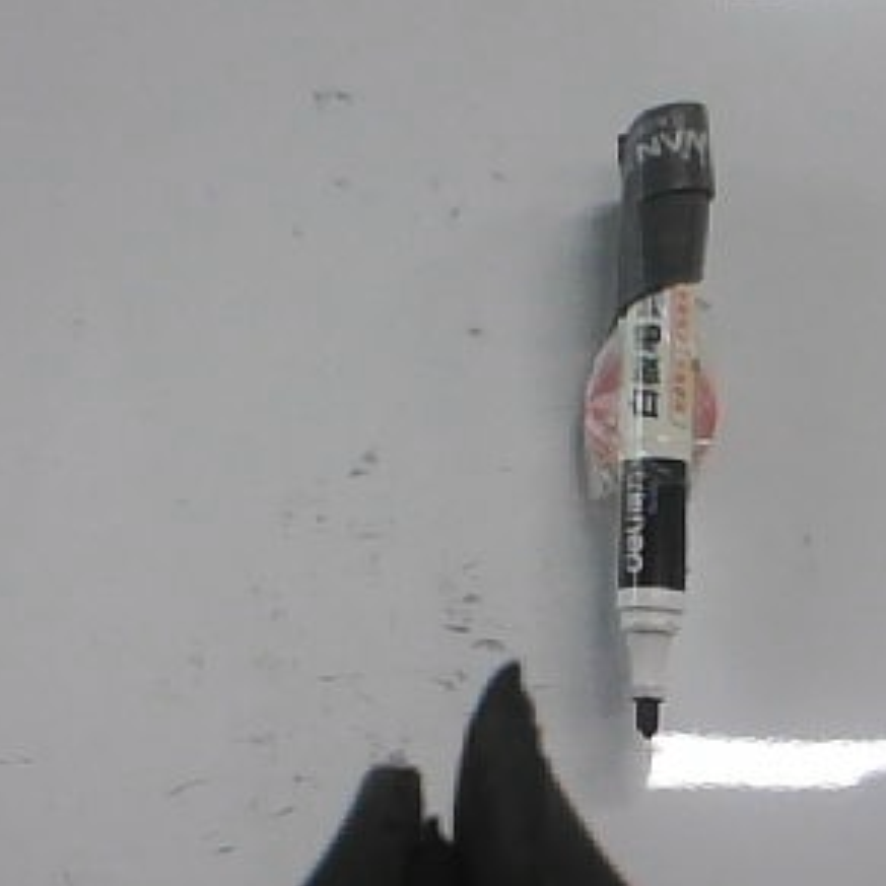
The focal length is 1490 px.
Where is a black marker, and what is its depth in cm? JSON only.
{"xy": [662, 153], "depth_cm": 33.3}
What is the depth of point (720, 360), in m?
0.354
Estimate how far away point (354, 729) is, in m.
0.340
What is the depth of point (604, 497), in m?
0.343
